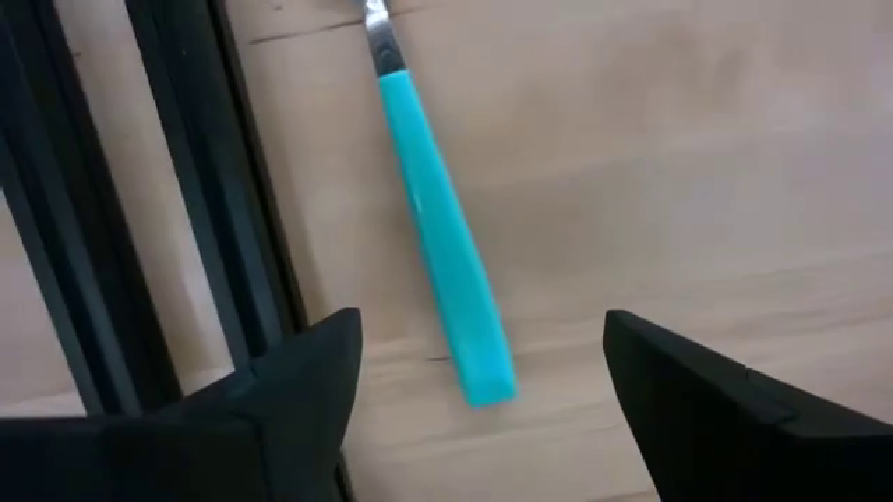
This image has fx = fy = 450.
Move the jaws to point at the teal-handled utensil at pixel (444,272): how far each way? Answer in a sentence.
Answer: That's 1.2 centimetres left and 0.0 centimetres up.
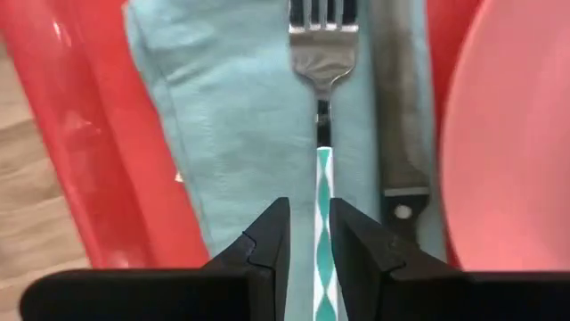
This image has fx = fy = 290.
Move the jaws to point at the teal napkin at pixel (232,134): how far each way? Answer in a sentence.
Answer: That's 3.6 centimetres left and 2.1 centimetres up.
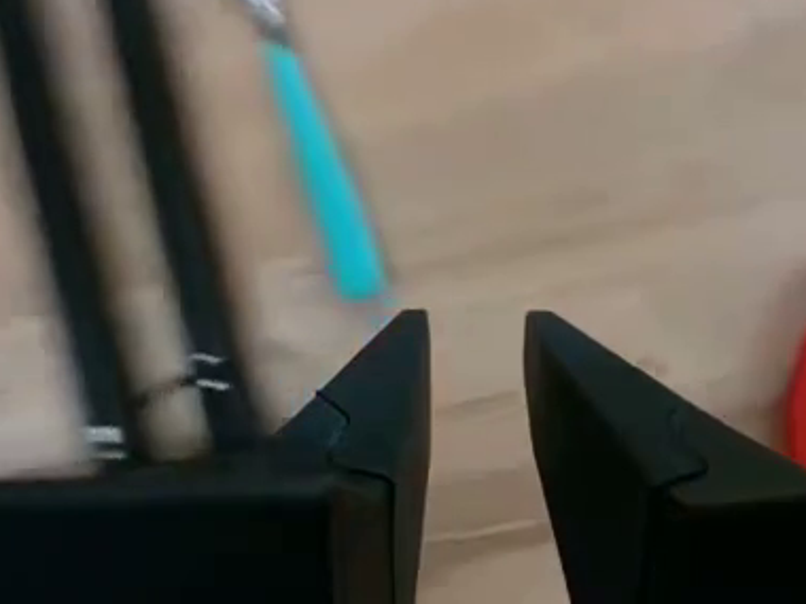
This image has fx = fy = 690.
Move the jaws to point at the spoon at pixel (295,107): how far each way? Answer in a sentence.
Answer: That's 6.6 centimetres left and 0.3 centimetres up.
